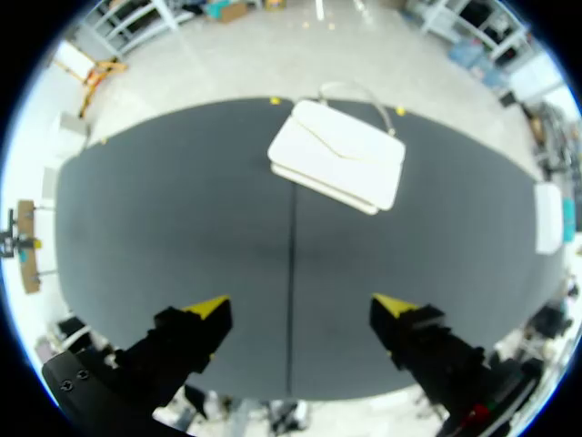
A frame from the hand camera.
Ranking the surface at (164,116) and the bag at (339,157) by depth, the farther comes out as the surface at (164,116).
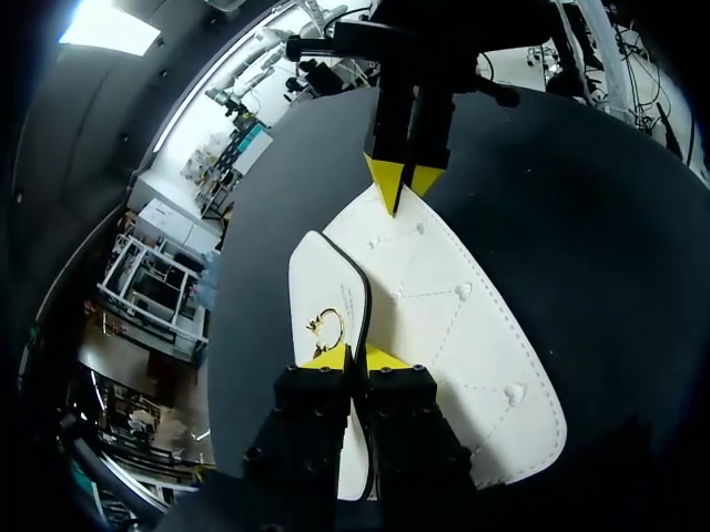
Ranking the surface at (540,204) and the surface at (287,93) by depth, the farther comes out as the surface at (287,93).
